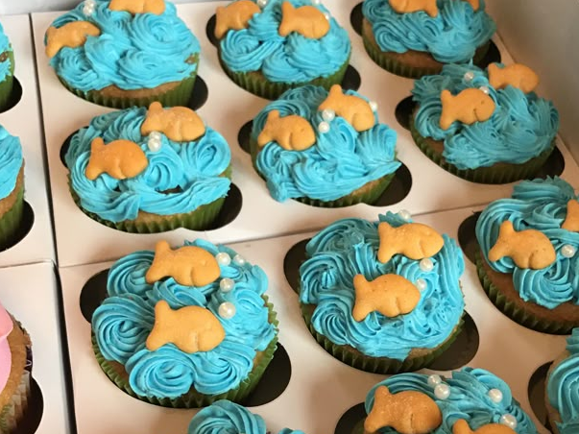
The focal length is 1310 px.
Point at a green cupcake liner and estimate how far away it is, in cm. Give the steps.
Location: (194, 394)
Edges: (113, 384), (271, 361)
Apparent size = √((271 - 113)² + (384 - 361)²) = 160 px
Real size ≈ 5.4 cm
Distance = focal length · real size / apparent size = 1310 · 5.4 / 160 = 44.2 cm
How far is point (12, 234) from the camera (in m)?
0.482
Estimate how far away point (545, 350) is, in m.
0.479
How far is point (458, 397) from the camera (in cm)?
43.5
